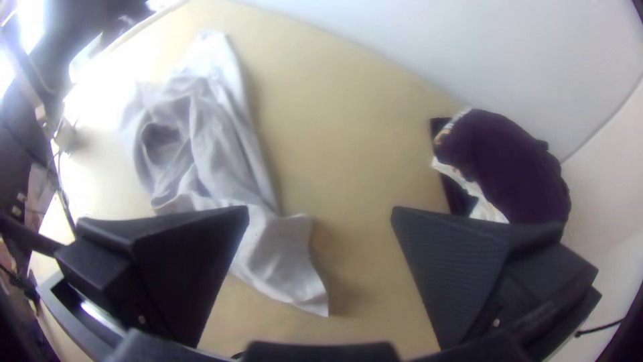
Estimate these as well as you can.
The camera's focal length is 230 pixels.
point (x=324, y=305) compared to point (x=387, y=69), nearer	point (x=324, y=305)
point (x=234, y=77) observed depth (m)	0.43
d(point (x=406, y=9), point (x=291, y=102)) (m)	0.40
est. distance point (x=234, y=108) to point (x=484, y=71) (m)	0.63
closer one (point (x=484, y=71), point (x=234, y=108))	point (x=234, y=108)
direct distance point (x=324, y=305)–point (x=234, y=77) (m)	0.44
